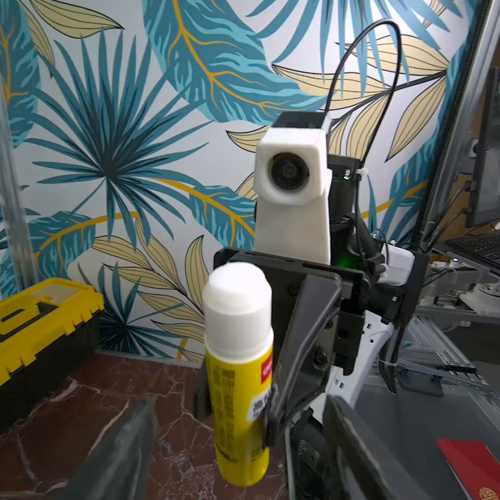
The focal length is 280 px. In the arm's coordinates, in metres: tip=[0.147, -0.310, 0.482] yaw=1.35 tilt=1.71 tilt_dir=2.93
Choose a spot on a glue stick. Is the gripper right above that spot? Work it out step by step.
Glue stick: pixel (237, 294)
Going straight down, the gripper lands at: (237, 407)
Gap right in the image ≈ -0.004 m
Gap up in the image ≈ 0.002 m
Image right, in the arm's axes = (cos(yaw), sin(yaw)) = (cos(1.35), sin(1.35)) = (0.219, 0.976)
Image up, in the arm's axes = (-sin(yaw), cos(yaw)) = (-0.976, 0.219)
Move = gap right × image right + gap up × image up = -0.004 × (0.219, 0.976) + 0.002 × (-0.976, 0.219) = (-0.003, -0.003) m
Goal = tip + move = (0.147, -0.310) + (-0.003, -0.003) = (0.144, -0.313) m
Length of the move = √((-0.003)² + (-0.003)²) = 0.004 m
Lined up (within 0.02 m)? 0.004 < 0.02, so yes
